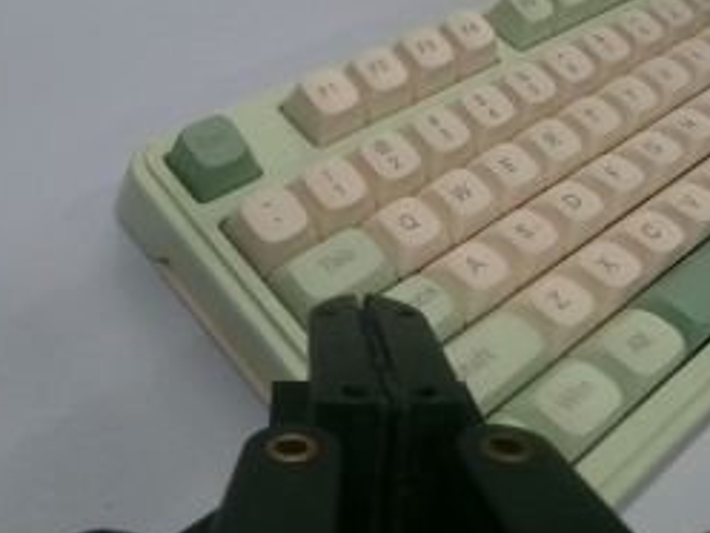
Facing the camera, which way do I nudge the green Esc key @ <213, 161> so it gets nearer the green space bar @ <697, 296>, my right or left?
left
Which way would a fan aimed from the green Esc key @ <213, 161> at the green space bar @ <697, 296> push the air, right or left as seen by the camera?
right
If the camera pans left, does the keyboard @ <588, 170> leave the frame earlier or later than whatever is at the centre right now?
earlier
A crop window starts centred on the image; to move it farther from the keyboard @ <588, 170>, should it slide left or right?
left
